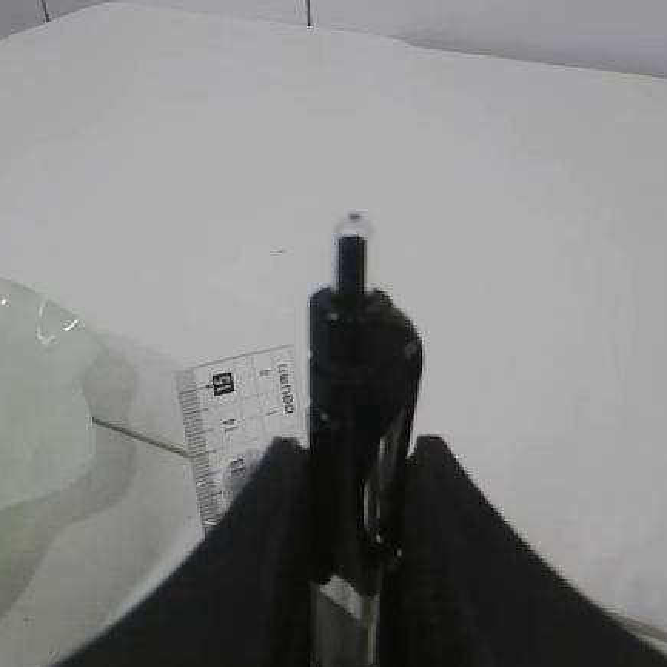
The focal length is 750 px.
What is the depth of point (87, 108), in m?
0.689
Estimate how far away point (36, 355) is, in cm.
34.2
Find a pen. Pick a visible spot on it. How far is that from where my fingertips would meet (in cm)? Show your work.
Where the fingertips would meet: pixel (351, 460), depth ≈ 12.1 cm
Pen: pixel (364, 368), depth ≈ 10.0 cm
Ahead = object depth - fingertip depth = 10.0 - 12.1 = -2.1 cm
Right of the fingertips ≈ 0.2 cm
Down from the fingertips ≈ -1.7 cm
Distance = sqrt(ahead^2 + right^2 + down^2) = sqrt((-2.1)^2 + 0.2^2 + (-1.7)^2) = 2.7 cm
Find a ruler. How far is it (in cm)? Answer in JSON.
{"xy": [241, 401], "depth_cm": 17.4}
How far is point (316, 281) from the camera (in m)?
0.453
